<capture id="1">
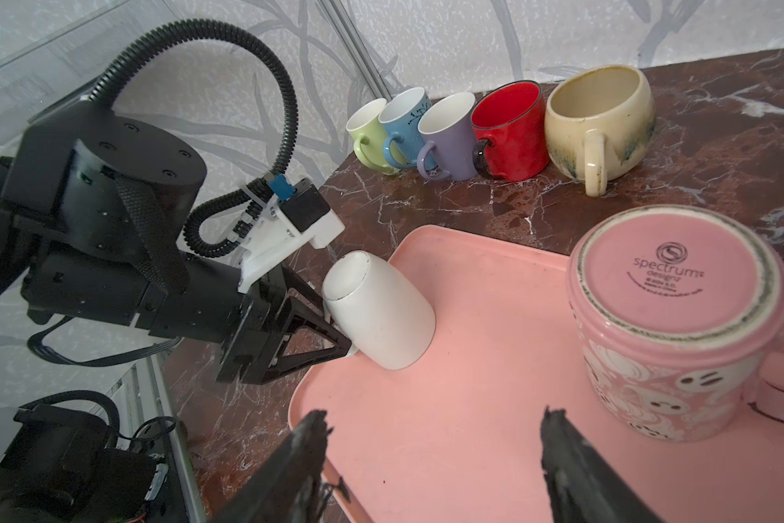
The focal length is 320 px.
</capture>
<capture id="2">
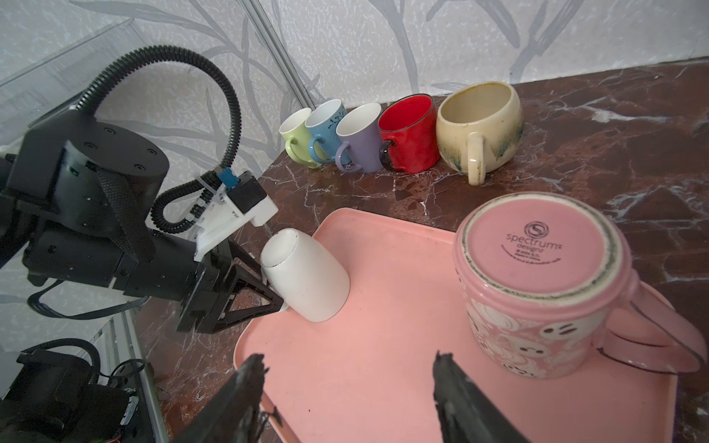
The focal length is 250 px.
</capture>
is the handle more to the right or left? Right
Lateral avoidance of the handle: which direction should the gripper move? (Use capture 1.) Left
